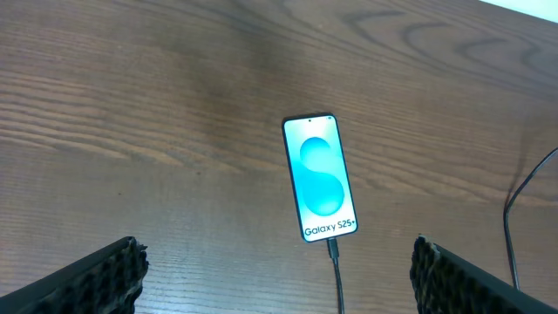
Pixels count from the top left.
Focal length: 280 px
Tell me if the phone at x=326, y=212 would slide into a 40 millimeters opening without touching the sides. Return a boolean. false
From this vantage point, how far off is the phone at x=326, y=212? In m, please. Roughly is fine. 0.36 meters
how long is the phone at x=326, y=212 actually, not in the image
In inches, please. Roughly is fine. 6 inches
